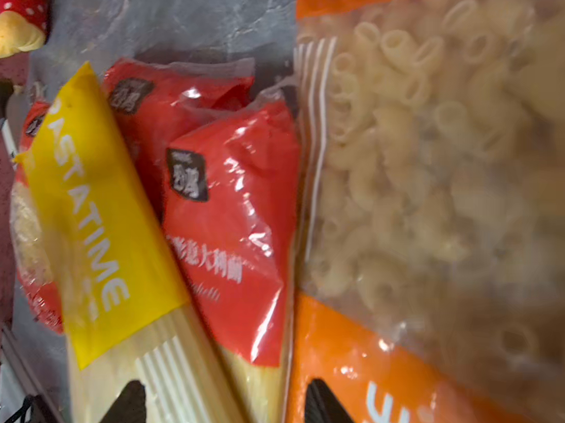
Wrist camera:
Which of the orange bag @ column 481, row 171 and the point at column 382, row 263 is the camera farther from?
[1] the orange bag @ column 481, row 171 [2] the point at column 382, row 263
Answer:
2
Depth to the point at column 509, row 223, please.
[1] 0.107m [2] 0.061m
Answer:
1
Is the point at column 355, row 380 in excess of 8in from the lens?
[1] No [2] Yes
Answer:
1
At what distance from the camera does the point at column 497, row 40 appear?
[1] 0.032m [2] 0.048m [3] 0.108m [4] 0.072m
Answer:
3
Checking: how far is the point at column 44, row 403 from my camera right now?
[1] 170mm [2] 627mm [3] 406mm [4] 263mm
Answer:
3
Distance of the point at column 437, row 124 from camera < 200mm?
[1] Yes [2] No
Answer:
1
